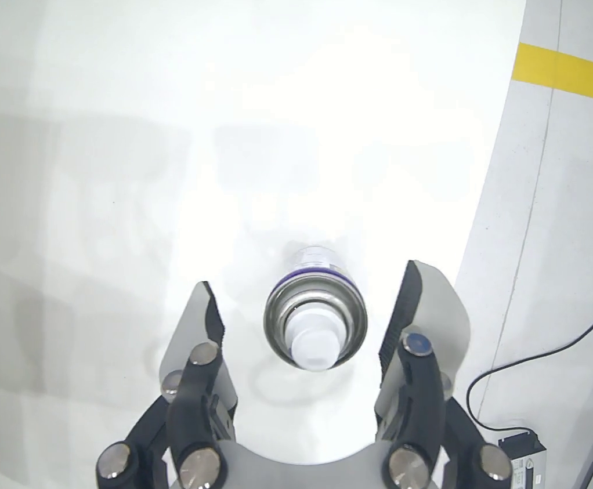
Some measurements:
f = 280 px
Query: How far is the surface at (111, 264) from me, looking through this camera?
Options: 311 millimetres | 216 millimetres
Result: 216 millimetres
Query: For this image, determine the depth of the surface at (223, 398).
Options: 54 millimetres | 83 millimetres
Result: 83 millimetres
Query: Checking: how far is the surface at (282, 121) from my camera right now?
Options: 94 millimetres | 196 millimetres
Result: 196 millimetres
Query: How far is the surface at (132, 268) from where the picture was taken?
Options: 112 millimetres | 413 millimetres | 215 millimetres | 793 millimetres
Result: 215 millimetres
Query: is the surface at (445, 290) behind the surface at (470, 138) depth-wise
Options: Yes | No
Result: No
